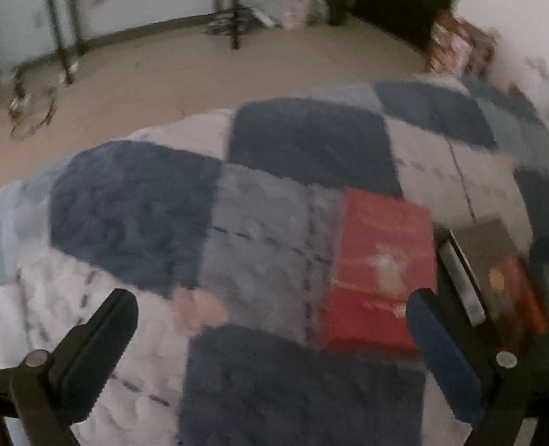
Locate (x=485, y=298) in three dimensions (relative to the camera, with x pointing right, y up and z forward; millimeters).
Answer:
(122, -46, 151)

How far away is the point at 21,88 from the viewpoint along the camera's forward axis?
107.7cm

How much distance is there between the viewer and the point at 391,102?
0.288 m

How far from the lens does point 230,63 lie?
1.395m

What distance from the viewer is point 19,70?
125.6cm

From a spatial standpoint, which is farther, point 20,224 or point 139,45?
point 139,45

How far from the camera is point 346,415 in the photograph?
14.0cm

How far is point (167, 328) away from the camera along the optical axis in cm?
15.6

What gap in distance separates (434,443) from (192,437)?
0.132 metres

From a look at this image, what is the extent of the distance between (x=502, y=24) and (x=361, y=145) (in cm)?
161.1

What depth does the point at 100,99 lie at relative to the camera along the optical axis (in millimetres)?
1142

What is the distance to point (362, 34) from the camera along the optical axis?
1.828 metres

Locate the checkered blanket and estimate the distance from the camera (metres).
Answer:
[305,418], 0.138 metres

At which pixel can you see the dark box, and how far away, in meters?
[496,264], 0.164 meters

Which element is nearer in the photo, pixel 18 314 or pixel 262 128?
pixel 18 314

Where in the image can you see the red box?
(377, 269)

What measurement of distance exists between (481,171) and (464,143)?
1.44 inches

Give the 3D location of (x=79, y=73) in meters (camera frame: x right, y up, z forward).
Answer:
(-1.011, 0.757, 1.277)

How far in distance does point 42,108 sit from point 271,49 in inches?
47.56

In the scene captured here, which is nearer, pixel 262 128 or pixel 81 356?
pixel 81 356
